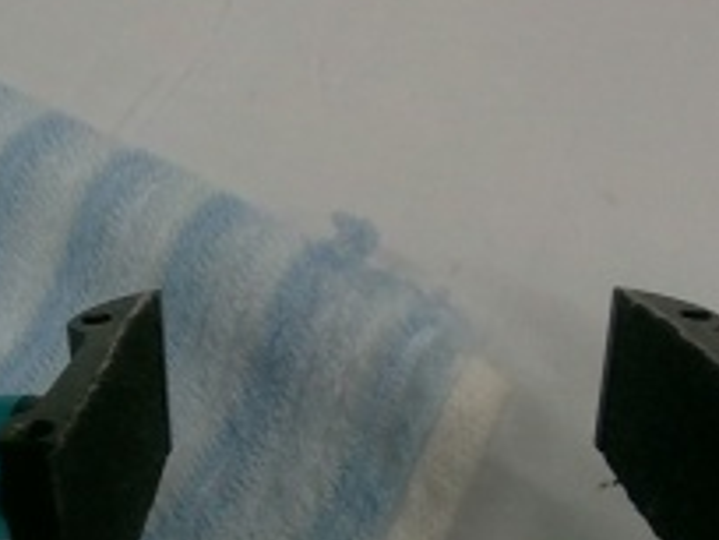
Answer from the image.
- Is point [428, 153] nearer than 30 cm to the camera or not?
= Yes
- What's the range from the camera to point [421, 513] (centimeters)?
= 10.7
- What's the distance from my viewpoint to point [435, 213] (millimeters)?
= 137
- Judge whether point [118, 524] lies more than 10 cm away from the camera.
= No
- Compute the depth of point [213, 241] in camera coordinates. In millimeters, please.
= 118
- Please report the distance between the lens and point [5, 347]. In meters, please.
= 0.115
